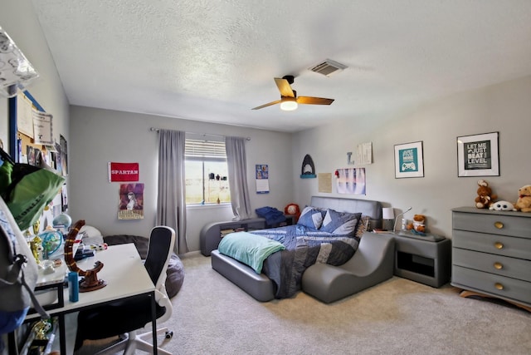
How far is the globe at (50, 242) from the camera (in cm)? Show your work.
Edges: (49, 229), (49, 258)
Physical size: about 16.9 cm
Size in pixels = 258 - 229 = 29 px
Focal length: about 260 px
Distance from the camera = focal length * physical size / size in pixels = 260 * 16.9 / 29 = 151.5 cm
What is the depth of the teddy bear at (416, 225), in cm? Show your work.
Edges: (417, 214), (417, 232)
Physical size: about 25.8 cm
Size in pixels = 232 - 214 = 18 px
Distance from the camera = focal length * physical size / size in pixels = 260 * 25.8 / 18 = 372.7 cm
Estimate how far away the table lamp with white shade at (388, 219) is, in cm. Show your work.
Edges: (388, 207), (388, 230)
Physical size: about 35.9 cm
Size in pixels = 230 - 207 = 23 px
Distance from the camera = focal length * physical size / size in pixels = 260 * 35.9 / 23 = 405.8 cm
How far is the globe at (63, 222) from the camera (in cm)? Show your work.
Edges: (52, 222), (72, 222)
Physical size: about 14.4 cm
Size in pixels = 72 - 52 = 20 px
Distance from the camera = focal length * physical size / size in pixels = 260 * 14.4 / 20 = 187.2 cm
